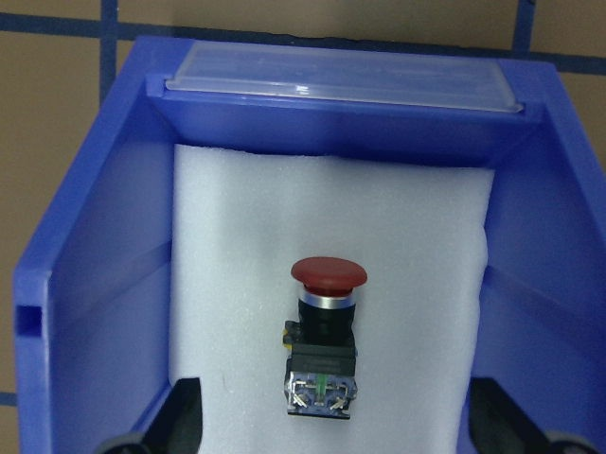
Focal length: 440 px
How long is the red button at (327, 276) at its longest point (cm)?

About 3.7 centimeters.

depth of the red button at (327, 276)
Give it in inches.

About 8.4 inches from the camera.

